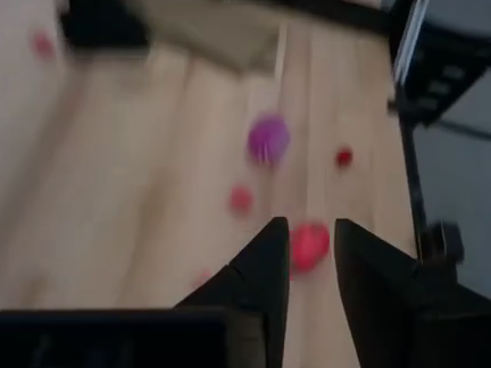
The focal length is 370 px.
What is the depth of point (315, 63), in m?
0.62
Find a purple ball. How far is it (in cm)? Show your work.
Pixel: (269, 138)
Edge pixels: (259, 166), (277, 112)
Size in pixels = √((277 − 259)² + (166 − 112)²) = 57 px
True size ≈ 7.3 cm
Distance from the camera = focal length × true size ÷ size in pixels = 370 × 7.3 ÷ 57 = 47.4 cm
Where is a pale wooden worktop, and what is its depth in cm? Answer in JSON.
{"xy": [117, 183], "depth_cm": 41.4}
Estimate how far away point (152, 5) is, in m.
0.56
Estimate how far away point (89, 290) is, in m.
0.35
